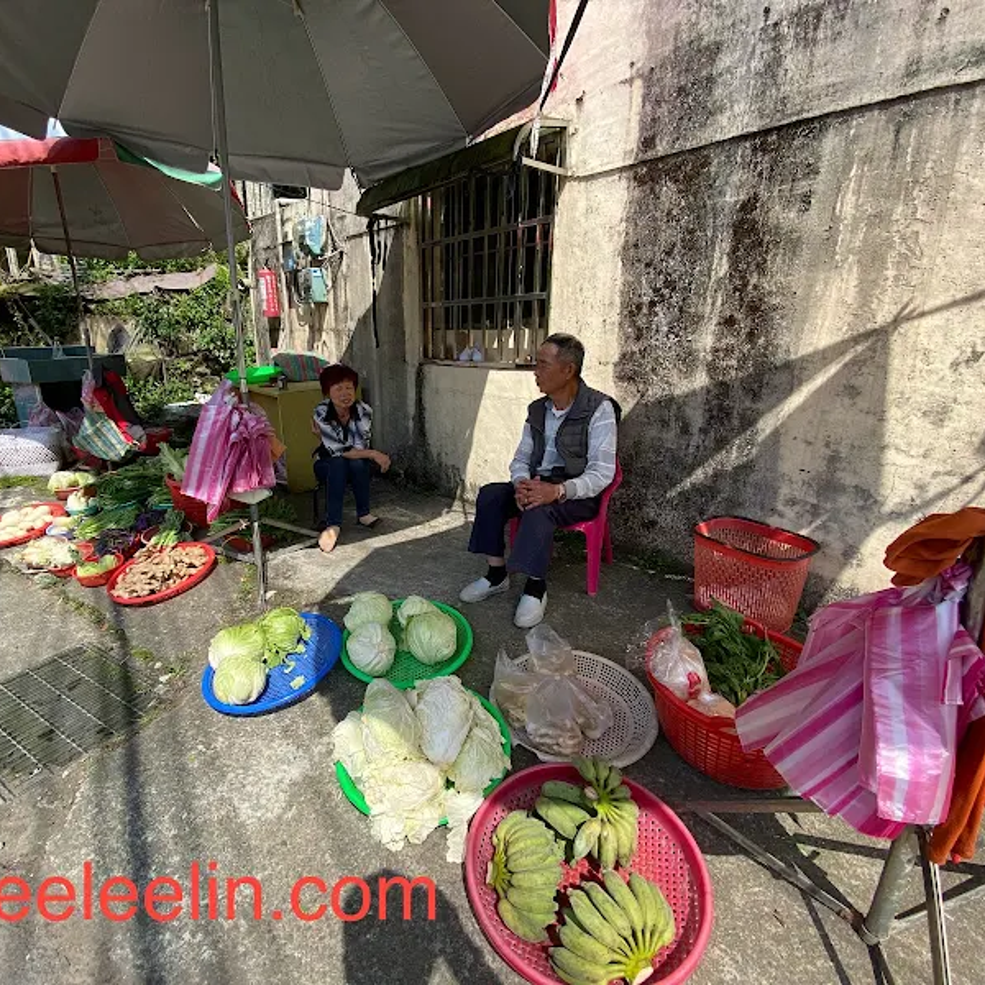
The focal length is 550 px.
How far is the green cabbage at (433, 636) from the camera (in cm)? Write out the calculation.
Edges: (432, 608), (432, 666)
Real size ≈ 30.0 cm
Size in the image = 666 − 608 = 58 px
Depth = focal length × real size ÷ size in the image = 550 × 30.0 ÷ 58 = 284.5 cm
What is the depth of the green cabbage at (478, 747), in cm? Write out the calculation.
Edges: (489, 705), (457, 791)
Real size ≈ 35.1 cm
Size in the image = √((489 − 457)² + (791 − 705)²) = 92 px
Depth = focal length × real size ÷ size in the image = 550 × 35.1 ÷ 92 = 209.8 cm
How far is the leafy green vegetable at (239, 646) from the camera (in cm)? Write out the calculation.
Edges: (208, 647), (265, 647)
Real size ≈ 28.6 cm
Size in the image = 265 − 208 = 57 px
Depth = focal length × real size ÷ size in the image = 550 × 28.6 ÷ 57 = 276.0 cm
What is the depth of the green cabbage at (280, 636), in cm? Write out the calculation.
Edges: (264, 652), (310, 631)
Real size ≈ 26.4 cm
Size in the image = √((310 − 264)² + (652 − 631)²) = 51 px
Depth = focal length × real size ÷ size in the image = 550 × 26.4 ÷ 51 = 284.7 cm
